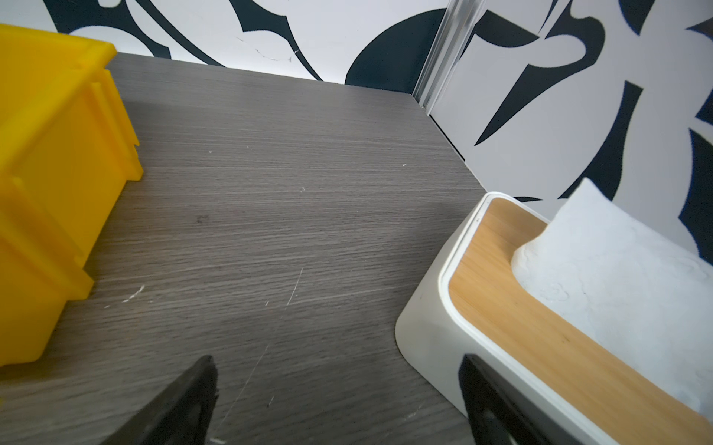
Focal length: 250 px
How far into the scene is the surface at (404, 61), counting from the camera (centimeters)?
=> It's roughly 44.6 centimeters from the lens.
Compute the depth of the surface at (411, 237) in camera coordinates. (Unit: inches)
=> The depth is 8.9 inches.
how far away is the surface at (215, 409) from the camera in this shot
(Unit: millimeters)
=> I'd say 122 millimeters.
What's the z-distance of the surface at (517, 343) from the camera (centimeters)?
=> It's roughly 11.3 centimeters from the lens.
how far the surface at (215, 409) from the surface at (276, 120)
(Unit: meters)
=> The distance is about 0.271 meters.
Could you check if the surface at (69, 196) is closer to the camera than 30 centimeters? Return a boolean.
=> True
